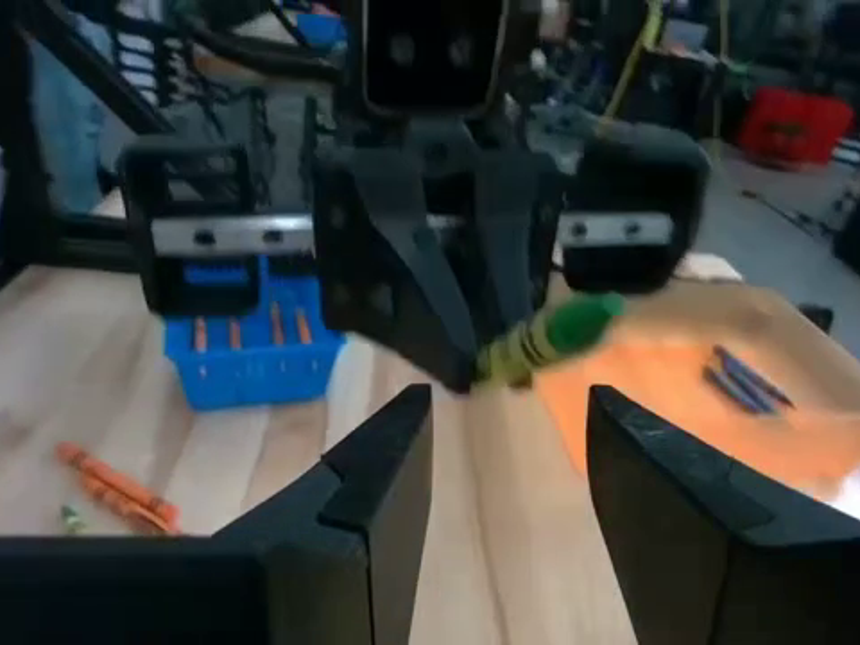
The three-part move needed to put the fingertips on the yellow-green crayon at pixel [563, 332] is 0.007 meters right, 0.017 meters up and 0.000 meters forward.
